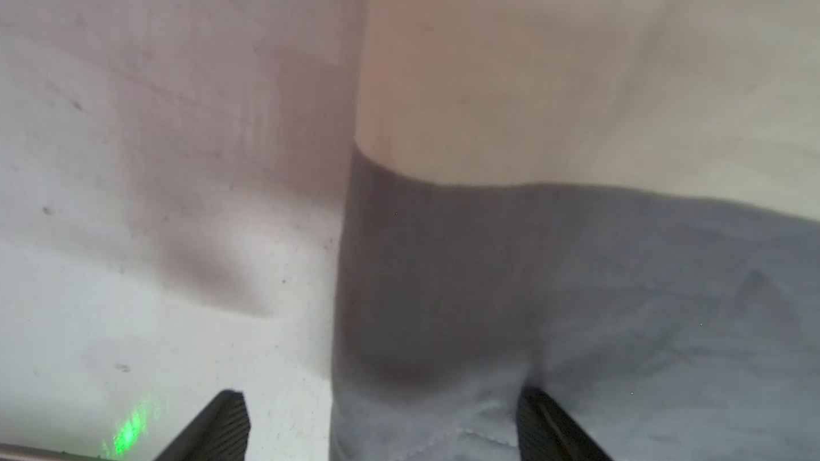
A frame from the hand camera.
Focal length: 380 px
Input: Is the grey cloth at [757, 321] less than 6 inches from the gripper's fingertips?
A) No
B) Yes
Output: B) Yes
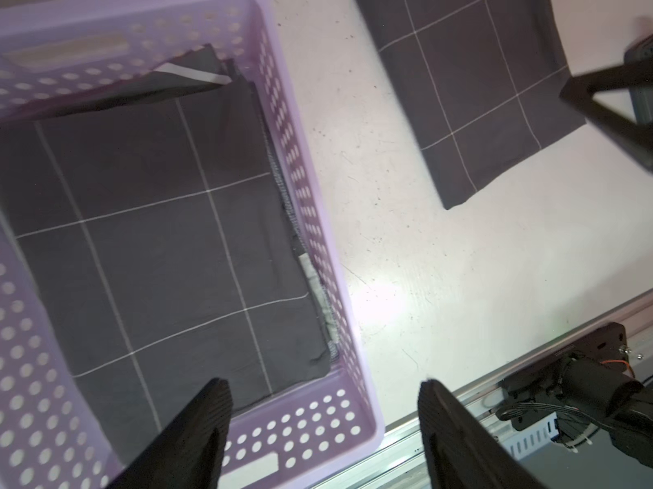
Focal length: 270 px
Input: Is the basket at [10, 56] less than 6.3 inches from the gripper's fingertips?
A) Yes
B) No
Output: B) No
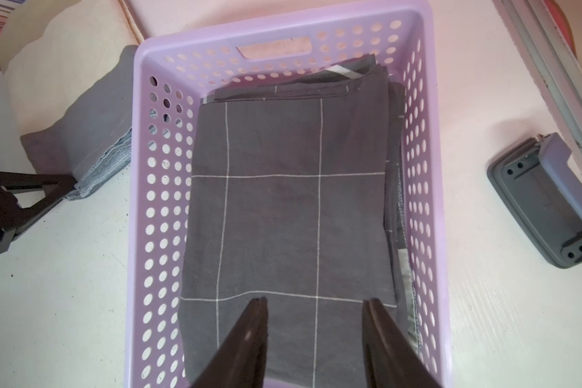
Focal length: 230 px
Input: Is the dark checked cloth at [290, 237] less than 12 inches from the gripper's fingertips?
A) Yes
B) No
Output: A) Yes
